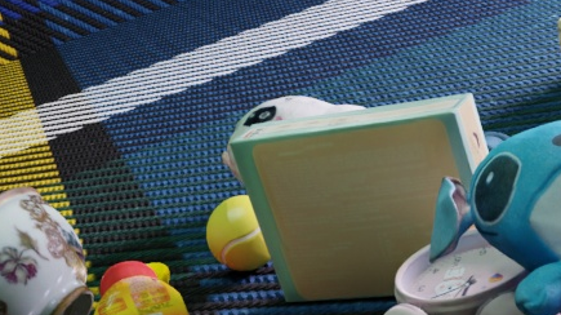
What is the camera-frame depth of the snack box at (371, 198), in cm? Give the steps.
Opposite edges: (224, 158), (483, 158)
True size across the view ≈ 19.4 cm
Size in the image = 483 − 224 = 259 px
Focal length ≈ 1180 px
Distance = focal length × true size ÷ size in the image = 1180 × 19.4 ÷ 259 = 88.4 cm
